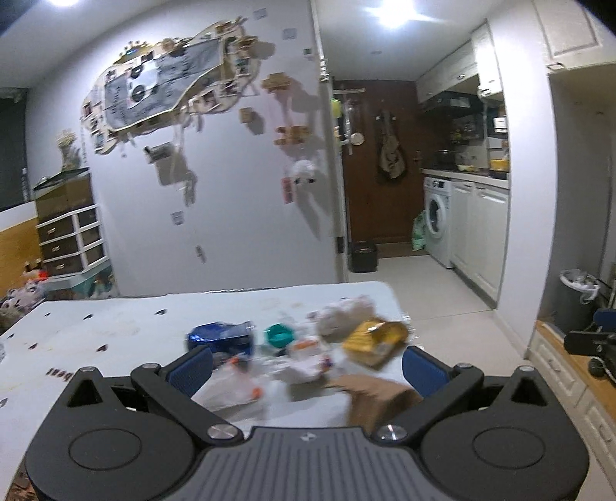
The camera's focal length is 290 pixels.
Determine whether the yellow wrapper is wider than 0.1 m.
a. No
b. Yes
a
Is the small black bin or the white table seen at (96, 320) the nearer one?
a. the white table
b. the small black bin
a
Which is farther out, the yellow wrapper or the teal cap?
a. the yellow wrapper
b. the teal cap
b
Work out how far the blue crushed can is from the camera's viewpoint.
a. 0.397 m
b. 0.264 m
a
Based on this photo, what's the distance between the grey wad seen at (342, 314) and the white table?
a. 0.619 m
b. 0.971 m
a
